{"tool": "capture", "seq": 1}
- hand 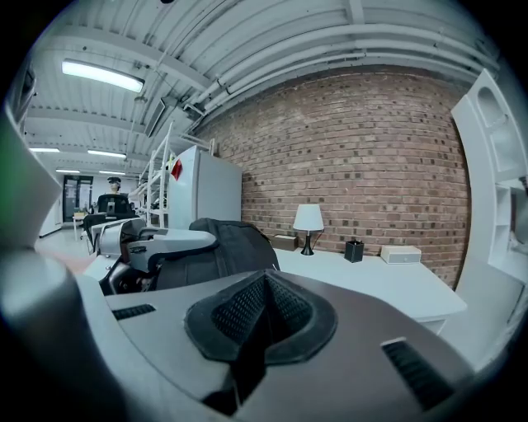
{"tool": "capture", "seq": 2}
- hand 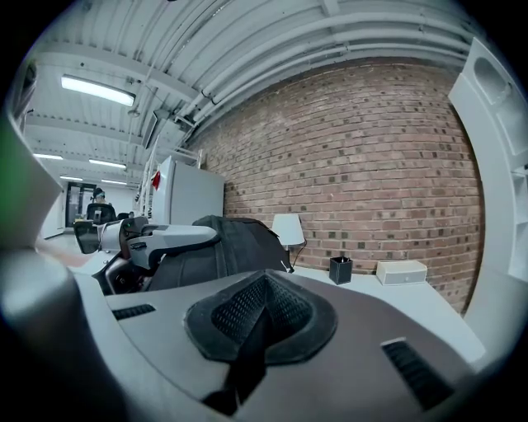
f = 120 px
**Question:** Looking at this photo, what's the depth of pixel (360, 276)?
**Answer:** Roughly 557 millimeters

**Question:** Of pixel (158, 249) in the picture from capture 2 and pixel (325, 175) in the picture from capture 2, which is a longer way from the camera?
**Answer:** Pixel (325, 175) in the picture from capture 2

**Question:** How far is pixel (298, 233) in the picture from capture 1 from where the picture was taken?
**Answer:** Roughly 1022 millimeters

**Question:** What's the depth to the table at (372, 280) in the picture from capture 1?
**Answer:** Roughly 437 millimeters

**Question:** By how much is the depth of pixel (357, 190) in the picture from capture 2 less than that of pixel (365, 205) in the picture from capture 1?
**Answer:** 112 millimeters

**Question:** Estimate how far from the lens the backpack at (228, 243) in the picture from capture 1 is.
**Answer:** Roughly 167 millimeters

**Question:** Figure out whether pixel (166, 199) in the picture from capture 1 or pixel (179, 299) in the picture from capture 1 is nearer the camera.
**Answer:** Pixel (179, 299) in the picture from capture 1

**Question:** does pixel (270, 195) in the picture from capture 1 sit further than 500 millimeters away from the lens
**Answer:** Yes

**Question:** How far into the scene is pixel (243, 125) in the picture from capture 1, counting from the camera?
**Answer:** Roughly 1346 millimeters

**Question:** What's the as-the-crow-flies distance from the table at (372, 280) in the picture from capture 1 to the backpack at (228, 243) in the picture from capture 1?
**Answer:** Roughly 689 millimeters

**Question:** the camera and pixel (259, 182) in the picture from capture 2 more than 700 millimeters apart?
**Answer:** Yes

